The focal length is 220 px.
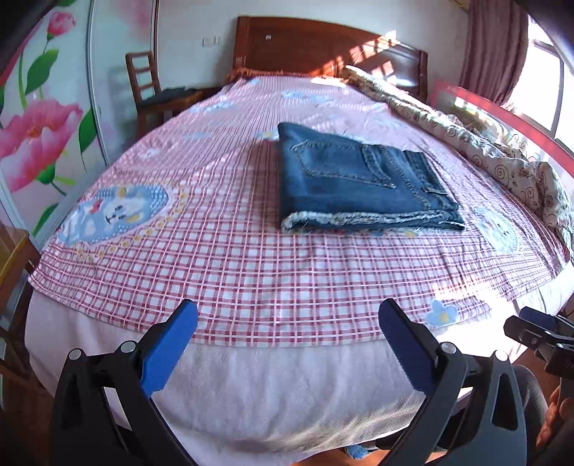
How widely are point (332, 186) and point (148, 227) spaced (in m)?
0.21

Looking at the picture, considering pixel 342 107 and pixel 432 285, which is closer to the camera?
pixel 432 285

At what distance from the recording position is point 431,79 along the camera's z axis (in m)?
1.34

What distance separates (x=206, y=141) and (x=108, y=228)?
26.2 cm

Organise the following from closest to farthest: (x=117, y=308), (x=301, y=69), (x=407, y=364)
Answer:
(x=407, y=364) → (x=117, y=308) → (x=301, y=69)

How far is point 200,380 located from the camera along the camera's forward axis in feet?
0.41

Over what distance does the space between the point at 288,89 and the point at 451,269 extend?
3.546ft

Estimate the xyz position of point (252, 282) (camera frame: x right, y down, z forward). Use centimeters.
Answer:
(-2.8, 3.4, 18.1)

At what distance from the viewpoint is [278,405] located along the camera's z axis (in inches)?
4.74

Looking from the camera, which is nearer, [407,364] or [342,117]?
[407,364]

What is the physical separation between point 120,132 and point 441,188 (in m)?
1.77

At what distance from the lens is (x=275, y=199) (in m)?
0.26

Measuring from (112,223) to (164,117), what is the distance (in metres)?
1.54

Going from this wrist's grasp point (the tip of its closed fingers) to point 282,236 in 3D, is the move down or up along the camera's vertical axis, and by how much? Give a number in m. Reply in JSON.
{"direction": "up", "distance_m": 0.039}

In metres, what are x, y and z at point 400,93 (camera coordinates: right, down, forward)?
(0.730, -0.952, 1.044)

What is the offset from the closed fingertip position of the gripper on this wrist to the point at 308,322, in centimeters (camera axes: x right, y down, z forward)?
(1.7, 2.8, 3.1)

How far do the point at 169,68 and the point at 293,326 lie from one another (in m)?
2.23

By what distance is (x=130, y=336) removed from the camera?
5.20 inches

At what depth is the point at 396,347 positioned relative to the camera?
84mm

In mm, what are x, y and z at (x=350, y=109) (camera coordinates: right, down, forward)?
(257, -526, 748)

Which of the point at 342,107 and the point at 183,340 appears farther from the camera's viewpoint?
the point at 342,107

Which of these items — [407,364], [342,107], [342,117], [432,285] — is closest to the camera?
[407,364]

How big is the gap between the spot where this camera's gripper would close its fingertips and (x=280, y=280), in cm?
5.3

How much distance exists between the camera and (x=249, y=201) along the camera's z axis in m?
0.25

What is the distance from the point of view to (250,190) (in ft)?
0.87

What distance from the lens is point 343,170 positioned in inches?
10.68

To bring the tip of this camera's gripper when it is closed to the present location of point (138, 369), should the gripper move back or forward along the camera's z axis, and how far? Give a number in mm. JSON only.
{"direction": "back", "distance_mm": 74}
